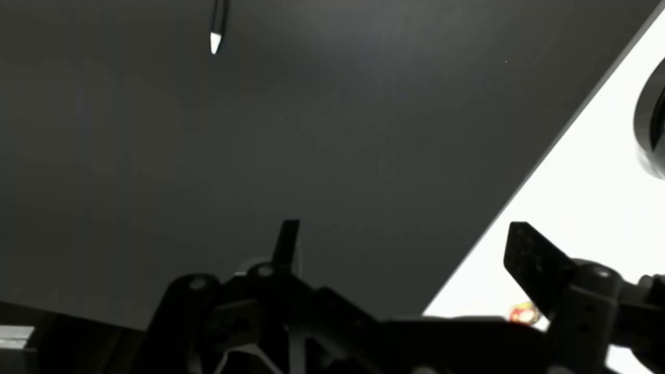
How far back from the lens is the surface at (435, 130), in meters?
Close to 0.473 meters.
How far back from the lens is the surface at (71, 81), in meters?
Close to 0.394 meters.
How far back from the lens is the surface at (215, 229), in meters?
Close to 0.503 meters.
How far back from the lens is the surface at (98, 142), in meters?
Close to 0.427 meters.
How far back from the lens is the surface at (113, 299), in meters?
Close to 0.539 meters.
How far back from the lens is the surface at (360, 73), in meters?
Close to 0.429 meters.
